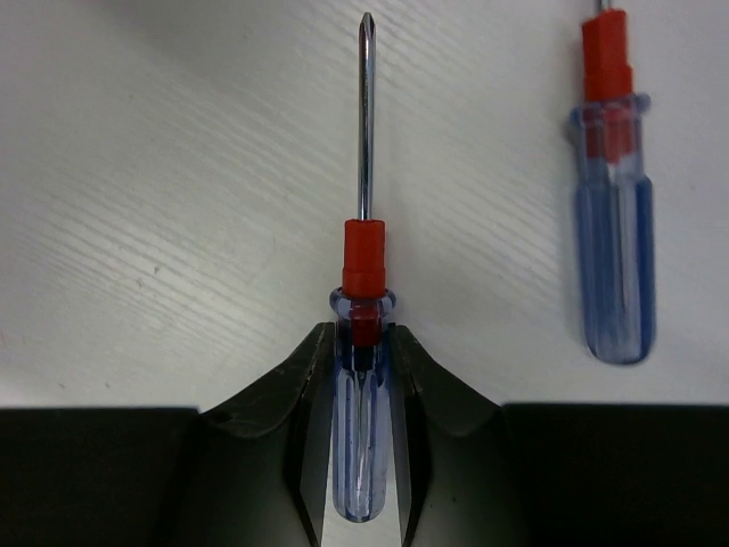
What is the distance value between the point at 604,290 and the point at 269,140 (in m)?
0.12

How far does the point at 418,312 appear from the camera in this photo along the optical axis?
6.07 inches

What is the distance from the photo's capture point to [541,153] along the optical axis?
0.14 meters

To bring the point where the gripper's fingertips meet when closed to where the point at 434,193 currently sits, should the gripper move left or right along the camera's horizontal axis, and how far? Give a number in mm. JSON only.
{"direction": "right", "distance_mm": 24}

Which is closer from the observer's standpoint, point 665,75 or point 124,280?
point 665,75

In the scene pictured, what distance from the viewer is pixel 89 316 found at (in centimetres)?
15.9

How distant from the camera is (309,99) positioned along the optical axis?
14.0cm

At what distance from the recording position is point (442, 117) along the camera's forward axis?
0.14 metres

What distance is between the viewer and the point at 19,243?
6.05 inches

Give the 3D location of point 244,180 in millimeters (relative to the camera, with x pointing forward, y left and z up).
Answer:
(146, 38, 30)

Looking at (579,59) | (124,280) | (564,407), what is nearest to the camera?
(564,407)

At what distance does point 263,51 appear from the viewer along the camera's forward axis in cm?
13.7

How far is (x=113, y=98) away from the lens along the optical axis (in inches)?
5.58

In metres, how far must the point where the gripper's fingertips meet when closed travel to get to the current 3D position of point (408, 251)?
0.03

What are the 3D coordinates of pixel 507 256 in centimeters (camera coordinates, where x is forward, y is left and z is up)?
(14.9, -4.9, 0.5)

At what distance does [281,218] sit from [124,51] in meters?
0.07

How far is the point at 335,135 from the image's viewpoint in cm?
14.2

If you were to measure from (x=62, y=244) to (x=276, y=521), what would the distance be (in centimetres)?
13.8

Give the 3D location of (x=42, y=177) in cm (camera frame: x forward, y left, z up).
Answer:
(14.8, 10.6, 3.2)

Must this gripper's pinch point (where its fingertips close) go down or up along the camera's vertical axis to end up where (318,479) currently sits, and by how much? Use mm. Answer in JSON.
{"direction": "down", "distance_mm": 17}

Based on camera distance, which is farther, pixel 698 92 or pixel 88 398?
pixel 88 398

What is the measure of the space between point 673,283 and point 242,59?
0.16 m

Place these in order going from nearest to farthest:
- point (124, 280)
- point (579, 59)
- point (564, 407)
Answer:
point (564, 407) < point (579, 59) < point (124, 280)

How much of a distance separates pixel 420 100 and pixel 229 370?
11.3cm

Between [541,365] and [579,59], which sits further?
[541,365]

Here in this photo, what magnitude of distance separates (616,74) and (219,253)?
134 millimetres

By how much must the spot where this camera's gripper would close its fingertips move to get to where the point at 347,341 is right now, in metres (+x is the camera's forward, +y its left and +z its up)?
(-0.007, 0.004, -0.001)
